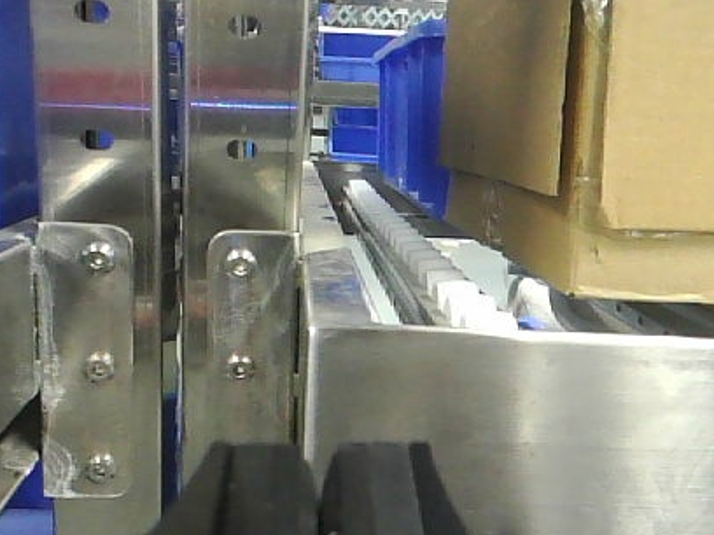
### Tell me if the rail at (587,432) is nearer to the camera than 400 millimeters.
Yes.

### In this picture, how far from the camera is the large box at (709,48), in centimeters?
41.5 centimeters.

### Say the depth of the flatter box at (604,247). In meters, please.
0.391 meters.

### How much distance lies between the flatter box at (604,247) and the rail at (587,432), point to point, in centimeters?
14.1 centimeters.

